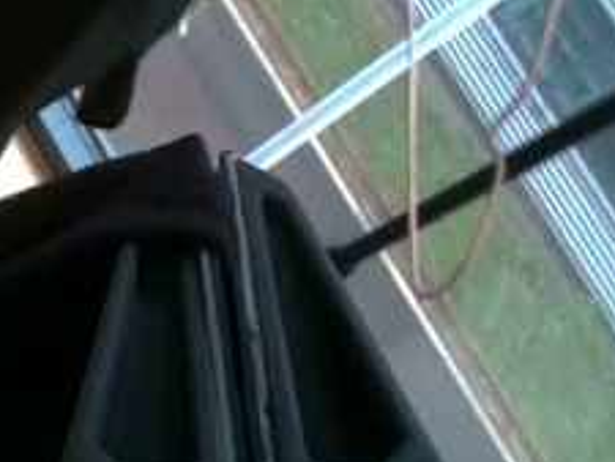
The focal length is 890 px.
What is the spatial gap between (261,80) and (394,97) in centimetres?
24.5

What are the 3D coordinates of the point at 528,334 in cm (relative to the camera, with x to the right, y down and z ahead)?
(31.1, 15.2, 136.6)

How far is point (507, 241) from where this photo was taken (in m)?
1.33

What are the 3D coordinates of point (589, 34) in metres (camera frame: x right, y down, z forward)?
(0.341, -0.245, 1.182)

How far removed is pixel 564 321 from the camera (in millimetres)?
1330

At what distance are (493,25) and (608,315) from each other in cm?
42.3

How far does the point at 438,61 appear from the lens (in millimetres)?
1298

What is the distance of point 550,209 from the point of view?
1.28 m

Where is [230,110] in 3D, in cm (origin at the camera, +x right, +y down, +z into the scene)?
(-13.9, -20.8, 153.5)

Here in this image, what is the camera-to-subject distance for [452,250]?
137.6 centimetres

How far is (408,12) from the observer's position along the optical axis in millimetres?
1342

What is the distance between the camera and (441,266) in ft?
4.53

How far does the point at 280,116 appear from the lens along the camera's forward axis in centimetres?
148.0

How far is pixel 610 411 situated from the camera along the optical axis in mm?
1340
